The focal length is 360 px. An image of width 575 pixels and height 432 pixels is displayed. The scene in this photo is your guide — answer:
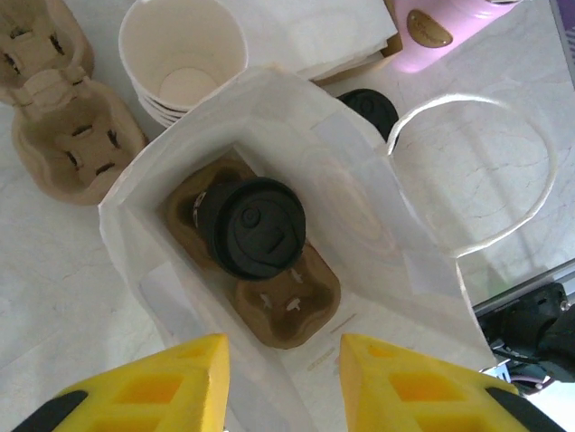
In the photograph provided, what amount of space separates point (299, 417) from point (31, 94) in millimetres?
363

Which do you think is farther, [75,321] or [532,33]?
[532,33]

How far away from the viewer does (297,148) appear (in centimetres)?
26.0

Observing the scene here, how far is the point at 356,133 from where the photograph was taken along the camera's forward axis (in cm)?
19.3

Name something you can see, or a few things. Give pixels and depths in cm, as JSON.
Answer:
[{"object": "brown cardboard carrier", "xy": [288, 305], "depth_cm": 42.9}, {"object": "lidded coffee cup", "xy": [255, 226], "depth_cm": 28.6}]

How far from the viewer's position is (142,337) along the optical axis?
403 mm

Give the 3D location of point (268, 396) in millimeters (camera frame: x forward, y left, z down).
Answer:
(229, 13, 117)

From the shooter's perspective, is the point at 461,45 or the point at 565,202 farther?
the point at 565,202

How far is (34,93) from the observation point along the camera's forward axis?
1.054 feet

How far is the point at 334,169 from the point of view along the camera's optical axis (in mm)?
243

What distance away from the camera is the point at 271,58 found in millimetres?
406

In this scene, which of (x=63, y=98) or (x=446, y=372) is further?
(x=63, y=98)

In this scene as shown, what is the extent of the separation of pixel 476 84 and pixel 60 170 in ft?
1.78

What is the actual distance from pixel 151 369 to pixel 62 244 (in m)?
0.39

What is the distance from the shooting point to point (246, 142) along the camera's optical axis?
337 mm

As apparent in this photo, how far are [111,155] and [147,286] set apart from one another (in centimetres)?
24.6

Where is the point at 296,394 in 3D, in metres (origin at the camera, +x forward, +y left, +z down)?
(0.307, -0.008, 0.155)

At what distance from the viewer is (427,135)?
19.41 inches
